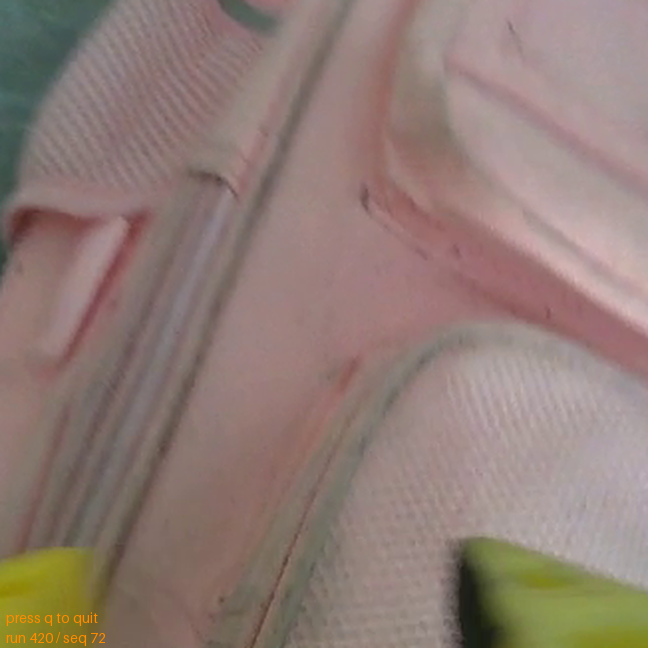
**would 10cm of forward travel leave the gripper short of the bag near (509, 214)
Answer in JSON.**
{"estimate": false}

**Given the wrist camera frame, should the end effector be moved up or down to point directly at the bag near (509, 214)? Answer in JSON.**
{"estimate": "up"}

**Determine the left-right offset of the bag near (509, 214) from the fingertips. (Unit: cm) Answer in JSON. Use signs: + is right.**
{"right_cm": 4.4}

